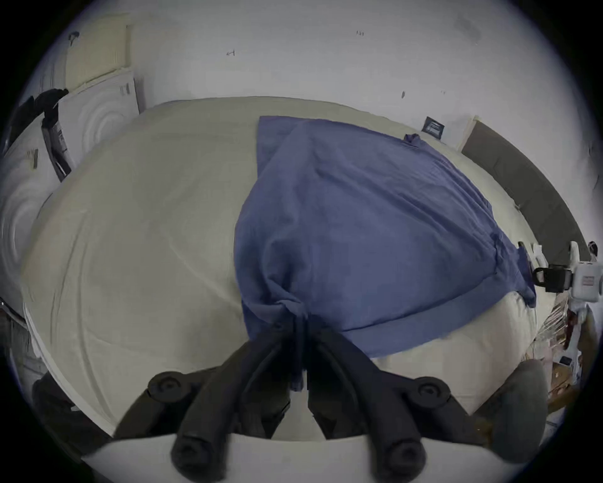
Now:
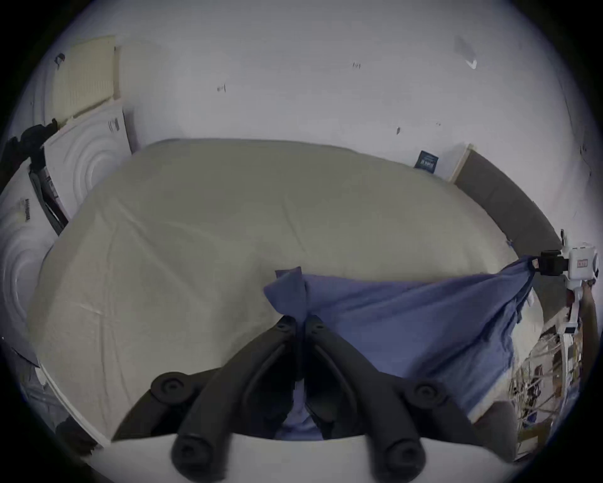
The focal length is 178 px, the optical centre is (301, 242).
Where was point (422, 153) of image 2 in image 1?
[428, 119]
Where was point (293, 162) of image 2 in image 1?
[297, 107]
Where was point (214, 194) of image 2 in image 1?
[220, 119]
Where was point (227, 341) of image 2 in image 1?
[208, 203]
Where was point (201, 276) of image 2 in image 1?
[196, 160]
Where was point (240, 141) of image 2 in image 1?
[247, 97]
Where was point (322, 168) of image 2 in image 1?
[326, 112]
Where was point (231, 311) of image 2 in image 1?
[220, 179]
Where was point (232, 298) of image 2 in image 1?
[224, 171]
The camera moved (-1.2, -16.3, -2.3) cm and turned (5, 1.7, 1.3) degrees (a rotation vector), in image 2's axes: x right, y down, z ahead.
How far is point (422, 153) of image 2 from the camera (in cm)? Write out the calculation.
In image 1: (428, 119)
Lens distortion: too large to triangulate
Estimated depth ≈ 90.2 cm
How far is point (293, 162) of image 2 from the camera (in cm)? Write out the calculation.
In image 1: (297, 107)
Lens distortion: too large to triangulate
Estimated depth ≈ 60.5 cm
